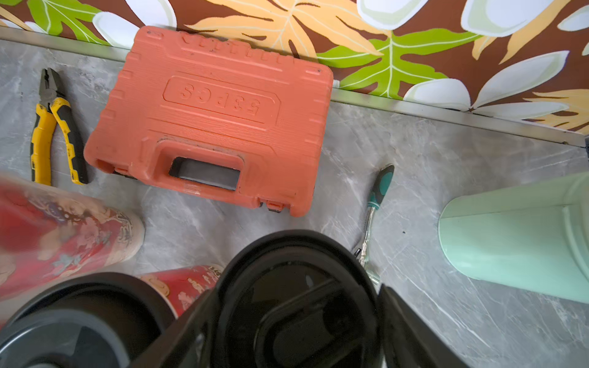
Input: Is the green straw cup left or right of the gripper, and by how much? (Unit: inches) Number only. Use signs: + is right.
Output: 8.0
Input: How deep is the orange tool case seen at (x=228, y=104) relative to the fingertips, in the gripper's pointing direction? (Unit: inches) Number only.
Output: 8.0
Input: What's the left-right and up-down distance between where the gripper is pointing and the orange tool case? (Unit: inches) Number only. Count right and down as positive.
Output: [-3.2, -2.2]
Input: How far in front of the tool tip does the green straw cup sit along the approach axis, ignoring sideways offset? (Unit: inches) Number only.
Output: 3.6
